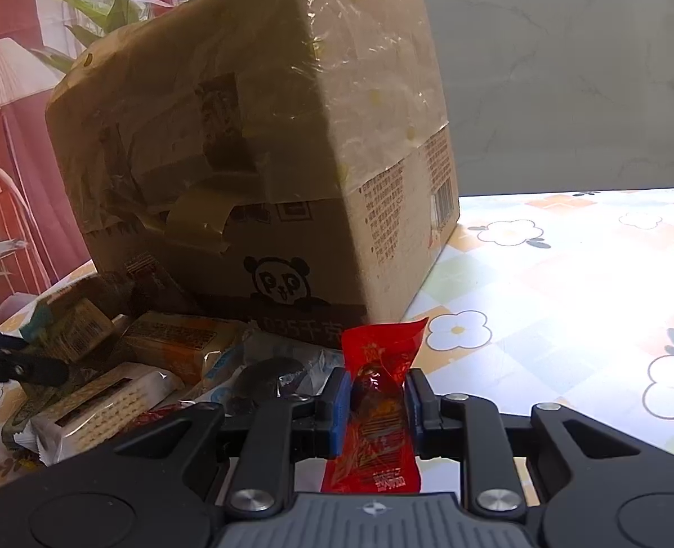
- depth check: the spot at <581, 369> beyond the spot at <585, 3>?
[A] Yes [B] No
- [B]
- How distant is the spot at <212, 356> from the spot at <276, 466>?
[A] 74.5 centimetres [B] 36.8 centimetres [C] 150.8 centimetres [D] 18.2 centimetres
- [D]
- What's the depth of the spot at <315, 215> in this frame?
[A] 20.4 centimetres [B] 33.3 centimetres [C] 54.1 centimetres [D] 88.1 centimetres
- [A]
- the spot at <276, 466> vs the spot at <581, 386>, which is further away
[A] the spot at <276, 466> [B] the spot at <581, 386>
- [B]
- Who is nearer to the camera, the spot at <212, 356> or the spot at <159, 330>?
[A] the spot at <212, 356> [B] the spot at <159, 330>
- [A]
